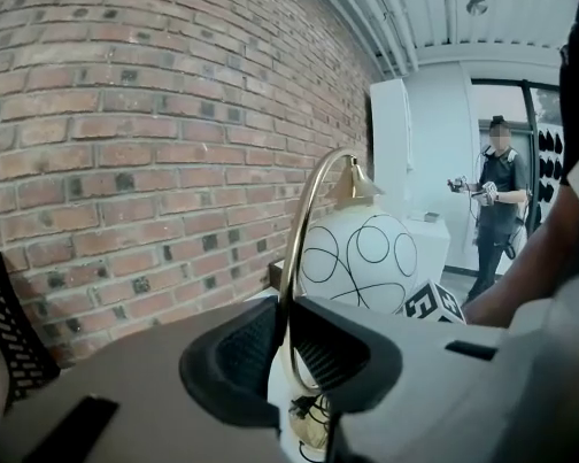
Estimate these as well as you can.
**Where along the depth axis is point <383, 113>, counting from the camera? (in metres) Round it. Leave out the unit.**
1.04

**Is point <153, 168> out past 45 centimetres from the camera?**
no

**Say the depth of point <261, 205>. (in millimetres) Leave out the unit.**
553

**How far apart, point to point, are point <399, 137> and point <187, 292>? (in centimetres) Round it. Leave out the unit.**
150

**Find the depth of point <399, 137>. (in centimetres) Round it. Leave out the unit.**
104

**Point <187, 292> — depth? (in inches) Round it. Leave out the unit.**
16

